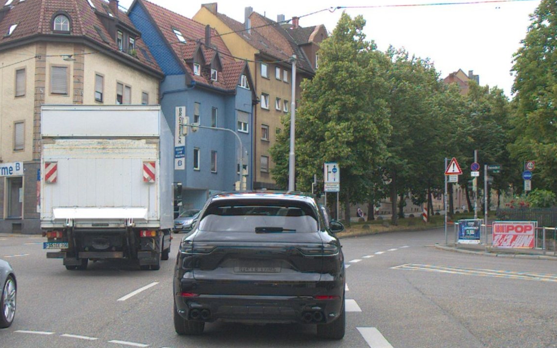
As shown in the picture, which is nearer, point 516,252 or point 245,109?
point 516,252

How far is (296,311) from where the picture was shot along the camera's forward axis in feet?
26.4

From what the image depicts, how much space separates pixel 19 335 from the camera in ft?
29.3

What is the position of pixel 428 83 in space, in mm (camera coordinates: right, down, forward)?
(11353, -6500, 60983)

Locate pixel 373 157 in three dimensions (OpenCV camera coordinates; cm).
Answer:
(560, -96, 4717)

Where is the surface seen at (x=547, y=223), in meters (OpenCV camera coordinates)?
(10.94, 1.91, 32.79)

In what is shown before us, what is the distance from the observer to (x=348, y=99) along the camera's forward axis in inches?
1833

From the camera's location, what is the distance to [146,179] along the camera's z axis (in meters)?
16.3

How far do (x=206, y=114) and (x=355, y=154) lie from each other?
17.7 metres

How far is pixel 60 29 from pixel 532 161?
3166 cm

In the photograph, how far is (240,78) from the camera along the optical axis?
6343 centimetres

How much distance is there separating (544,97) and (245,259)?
152 feet

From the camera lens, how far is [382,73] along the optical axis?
2041 inches

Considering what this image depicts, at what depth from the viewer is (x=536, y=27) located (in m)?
56.9

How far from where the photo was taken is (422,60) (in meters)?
61.8

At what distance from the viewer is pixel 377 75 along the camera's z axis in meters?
46.4

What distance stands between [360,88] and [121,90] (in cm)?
1694

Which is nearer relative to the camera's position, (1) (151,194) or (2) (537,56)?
(1) (151,194)

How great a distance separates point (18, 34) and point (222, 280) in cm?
4495

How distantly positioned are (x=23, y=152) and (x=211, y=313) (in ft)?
138

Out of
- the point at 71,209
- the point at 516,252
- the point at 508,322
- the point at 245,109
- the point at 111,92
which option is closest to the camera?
the point at 508,322

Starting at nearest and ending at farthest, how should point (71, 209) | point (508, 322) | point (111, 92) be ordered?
point (508, 322) → point (71, 209) → point (111, 92)

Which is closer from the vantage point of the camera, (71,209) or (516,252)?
(71,209)
